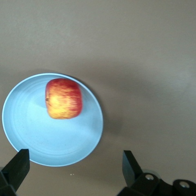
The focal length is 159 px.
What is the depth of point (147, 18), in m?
0.284
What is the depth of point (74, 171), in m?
0.375
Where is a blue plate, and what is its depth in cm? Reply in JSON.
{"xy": [32, 134], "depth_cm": 34.2}
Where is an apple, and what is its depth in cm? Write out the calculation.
Position in the image: (63, 99)
Endpoints: (63, 78), (63, 119)
Span in the image = 119 - 78 = 41 px
Actual span: about 7.1 cm
Depth = focal length * actual span / span in the image = 159 * 7.1 / 41 = 27.5 cm
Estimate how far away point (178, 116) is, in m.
0.333
